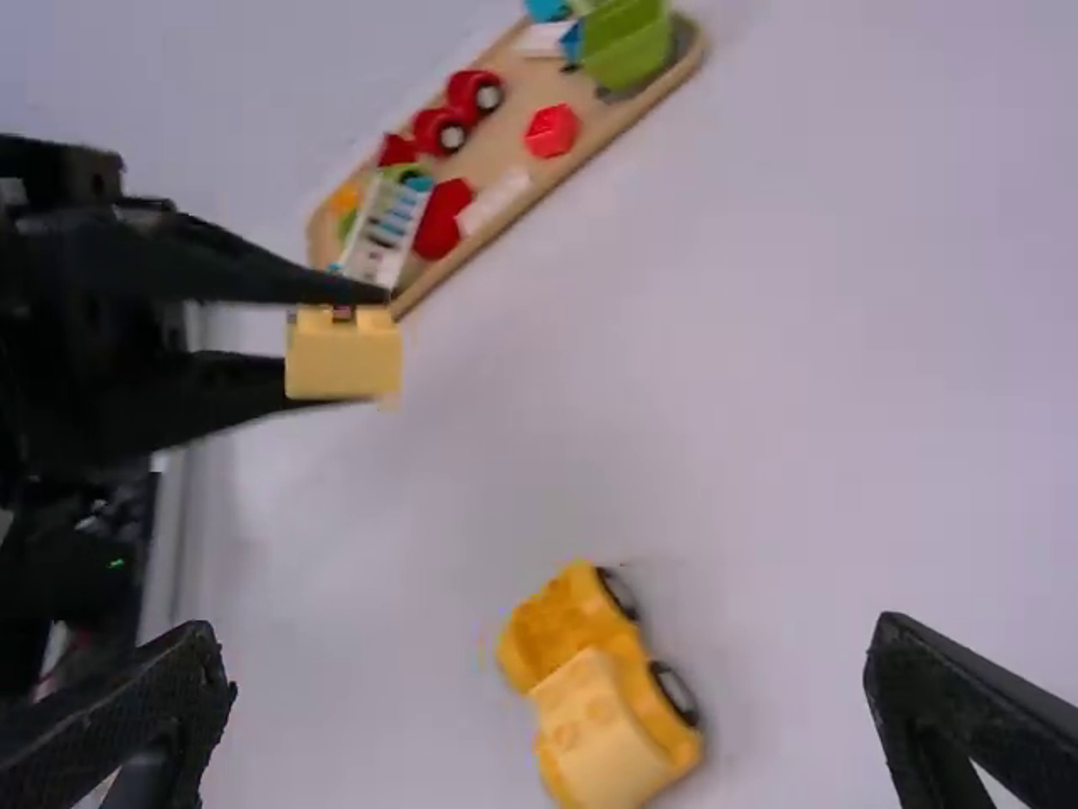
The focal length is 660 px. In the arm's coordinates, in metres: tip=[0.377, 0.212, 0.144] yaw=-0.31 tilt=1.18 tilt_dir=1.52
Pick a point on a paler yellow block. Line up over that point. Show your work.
Paler yellow block: pixel (346, 353)
Spot straight below the gripper: (839, 795)
Gap right in the picture ~ -0.069 m
Gap up in the picture ~ 0.097 m
Picture right, in the arm's axes = (cos(yaw), sin(yaw)) = (cos(-0.31), sin(-0.31)) = (0.952, -0.305)
Picture up, in the arm's axes = (-sin(yaw), cos(yaw)) = (0.305, 0.952)
Move = gap right * picture right + gap up * picture up = -0.069 * (0.952, -0.305) + 0.097 * (0.305, 0.952) = (-0.036, 0.113) m
Target = tip + move = (0.377, 0.212) + (-0.036, 0.113) = (0.341, 0.325) m
Distance to move = sqrt((-0.036)**2 + 0.113**2) = 0.119 m
Lined up to begin with (within 0.02 m)? 0.119 >= 0.02, so no
